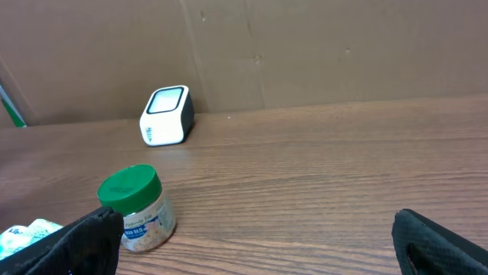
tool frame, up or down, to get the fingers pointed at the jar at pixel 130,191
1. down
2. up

1. down

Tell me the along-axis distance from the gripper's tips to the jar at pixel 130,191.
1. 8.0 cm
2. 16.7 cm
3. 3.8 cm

2. 16.7 cm

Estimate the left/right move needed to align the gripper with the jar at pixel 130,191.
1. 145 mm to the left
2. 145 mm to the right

1. 145 mm to the left

